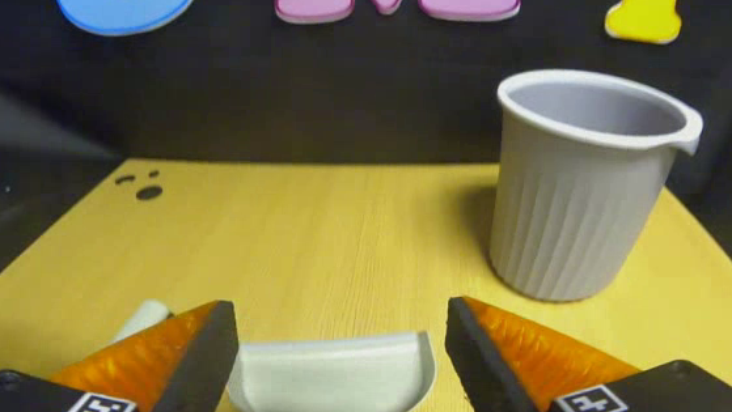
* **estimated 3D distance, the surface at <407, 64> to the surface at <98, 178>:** 67 centimetres
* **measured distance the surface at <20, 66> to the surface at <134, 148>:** 31 centimetres
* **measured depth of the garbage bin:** 36 centimetres
